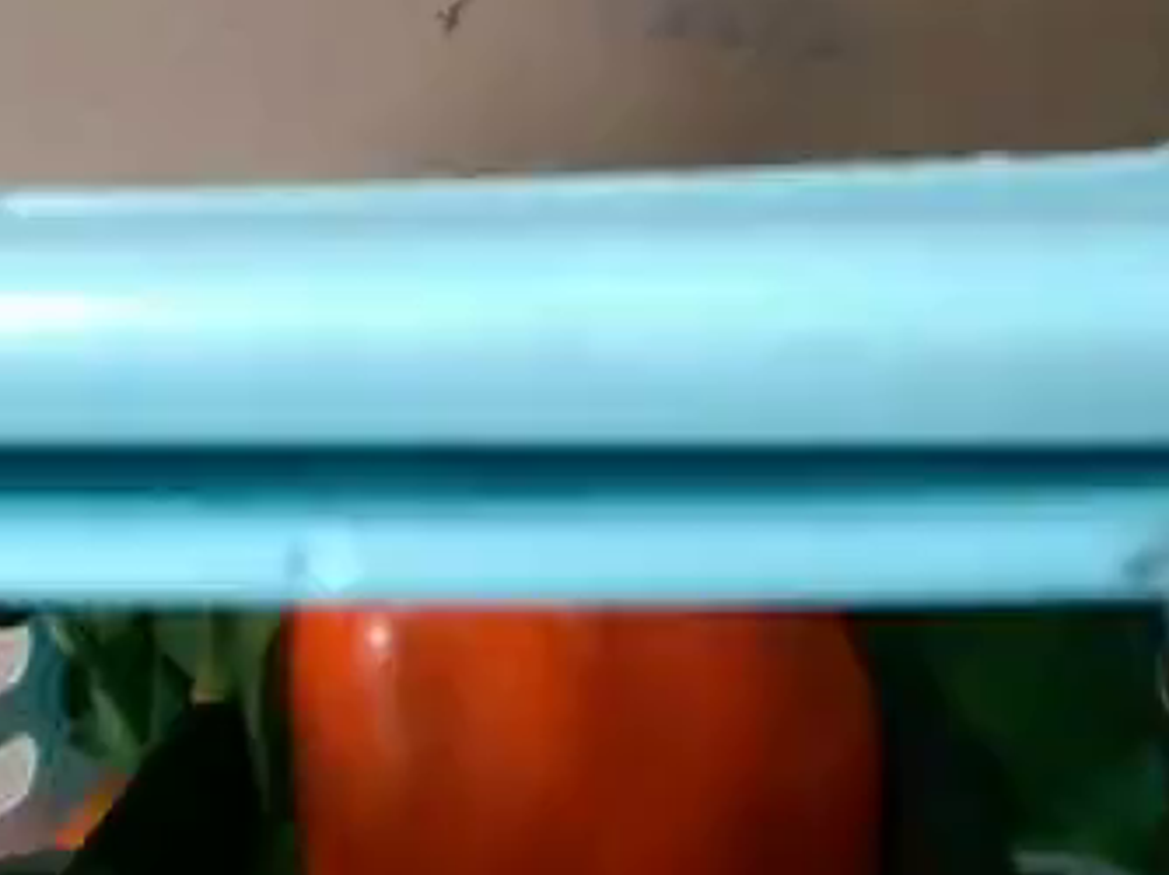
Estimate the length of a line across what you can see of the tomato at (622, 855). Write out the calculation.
True size ≈ 5.5 cm
Opposite edges: (302, 855), (876, 855)
Apparent size = 876 - 302 = 574 px
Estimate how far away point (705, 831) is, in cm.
12.1
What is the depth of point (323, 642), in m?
0.12
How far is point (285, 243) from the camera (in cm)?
4.8
